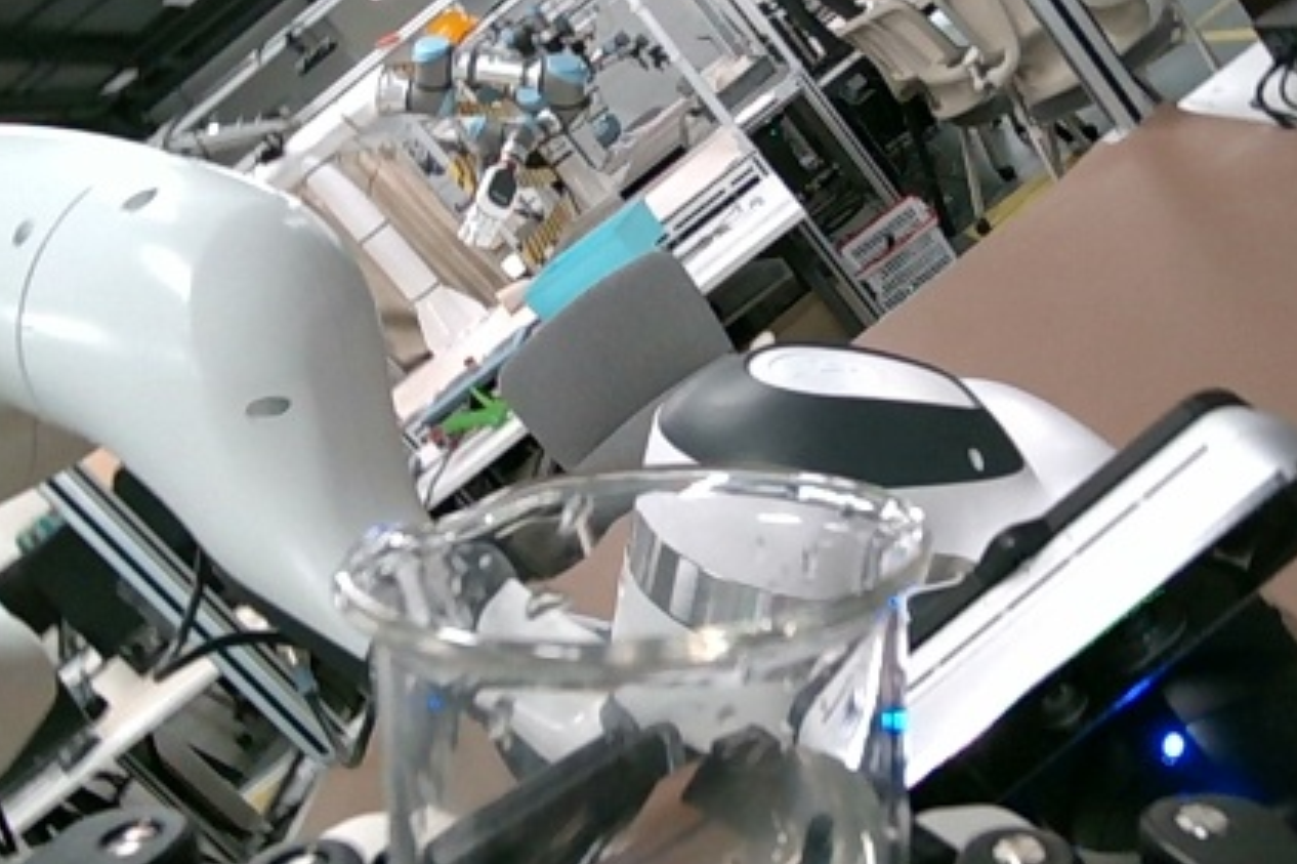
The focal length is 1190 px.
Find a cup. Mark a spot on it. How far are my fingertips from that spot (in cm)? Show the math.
Where the fingertips would meet: pixel (700, 739), depth ~ 16.4 cm
Cup: pixel (643, 668), depth ~ 9.0 cm
Ahead = object depth - fingertip depth = 9.0 - 16.4 = -7.4 cm
Right of the fingertips ~ 0.1 cm
Down from the fingertips ~ -3.2 cm
Straight-line distance = sqrt(ahead**2 + right**2 + down**2) = sqrt((-7.4)**2 + 0.1**2 + (-3.2)**2) = 8.1 cm
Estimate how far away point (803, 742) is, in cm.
9.6
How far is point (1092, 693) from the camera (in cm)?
18.6
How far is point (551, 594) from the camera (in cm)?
13.3
